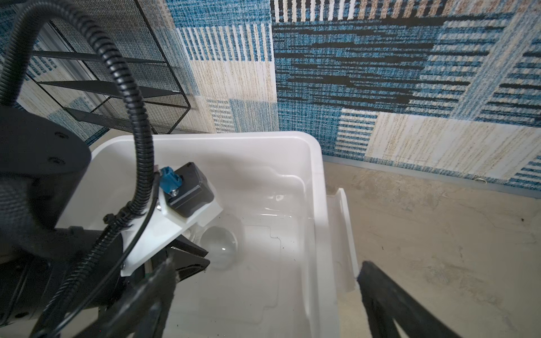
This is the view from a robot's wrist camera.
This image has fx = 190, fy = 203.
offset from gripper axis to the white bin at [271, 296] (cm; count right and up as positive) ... (0.8, -20.2)
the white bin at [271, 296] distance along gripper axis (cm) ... 11.0
